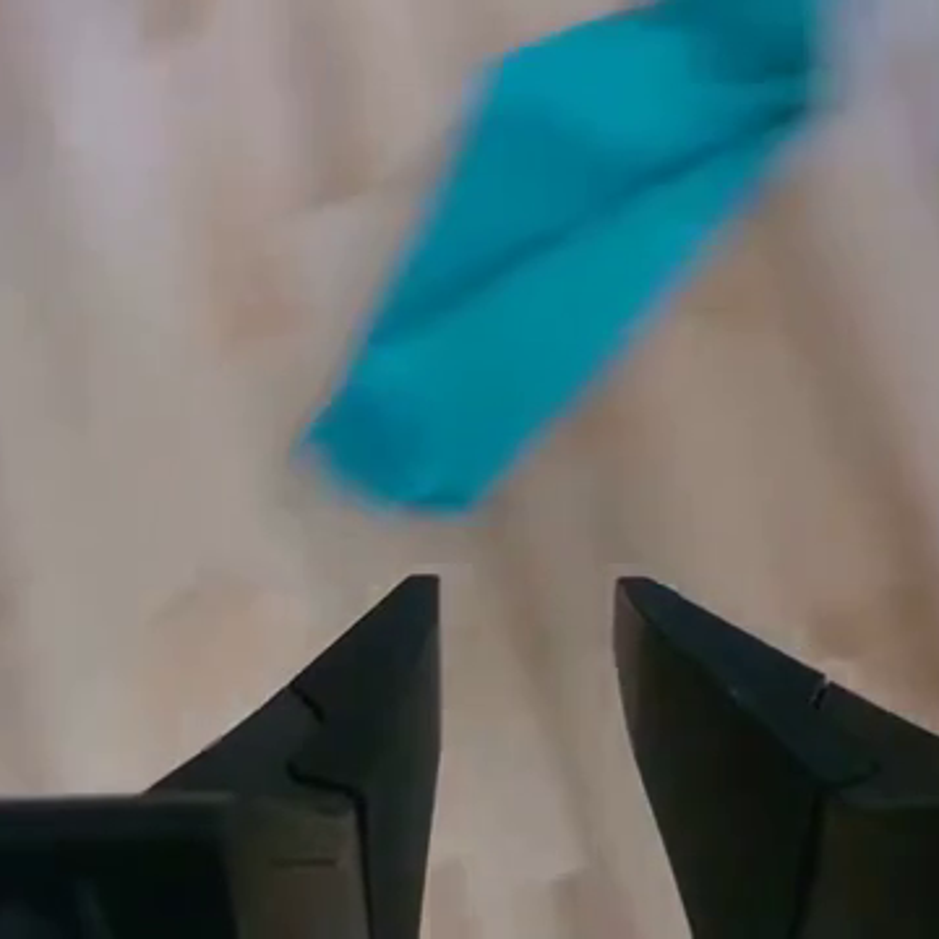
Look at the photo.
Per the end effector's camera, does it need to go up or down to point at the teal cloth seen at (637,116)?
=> up
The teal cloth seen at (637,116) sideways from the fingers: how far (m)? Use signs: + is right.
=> 0.06
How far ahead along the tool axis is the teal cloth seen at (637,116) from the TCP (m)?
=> 0.29
